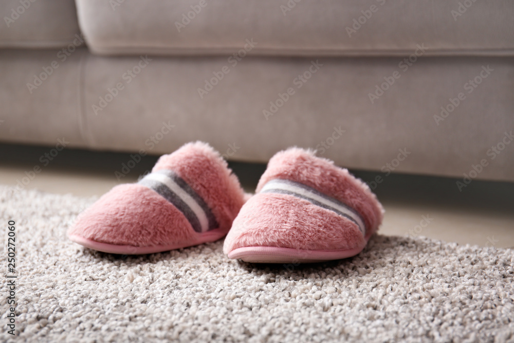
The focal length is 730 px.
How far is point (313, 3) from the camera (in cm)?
97.3
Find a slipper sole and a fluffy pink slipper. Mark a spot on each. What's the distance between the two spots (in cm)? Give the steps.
Slipper sole: pixel (142, 250), depth ≈ 81.0 cm
Fluffy pink slipper: pixel (165, 206), depth ≈ 83.7 cm
Offset across the image ≈ 5.1 cm
Depth offset = 83.7 − 81.0 = 2.7 cm
Straight-line distance = √(offset across the image² + depth offset²) = √(5.1² + 2.7²) = 5.8 cm
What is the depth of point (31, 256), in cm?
81.7
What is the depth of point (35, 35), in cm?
113.7
